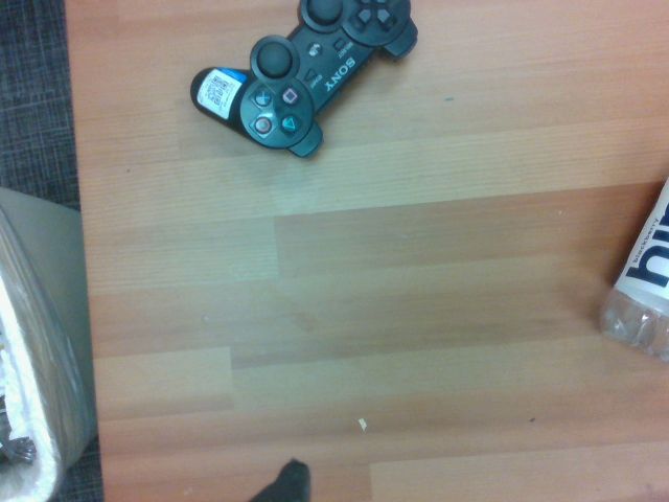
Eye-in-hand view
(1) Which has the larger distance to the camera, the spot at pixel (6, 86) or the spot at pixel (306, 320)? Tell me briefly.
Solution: Probably the spot at pixel (6, 86).
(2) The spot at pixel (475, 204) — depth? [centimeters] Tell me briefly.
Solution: 43.9 cm from the camera.
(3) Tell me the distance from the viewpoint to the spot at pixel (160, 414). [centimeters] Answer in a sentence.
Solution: I'd estimate 44.4 cm.
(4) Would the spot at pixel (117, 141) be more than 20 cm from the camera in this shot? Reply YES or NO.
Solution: YES.
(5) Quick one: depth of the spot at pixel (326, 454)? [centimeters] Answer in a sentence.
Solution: It's 44.1 cm away.
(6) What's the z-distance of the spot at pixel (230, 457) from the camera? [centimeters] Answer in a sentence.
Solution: The depth is 44.3 cm.
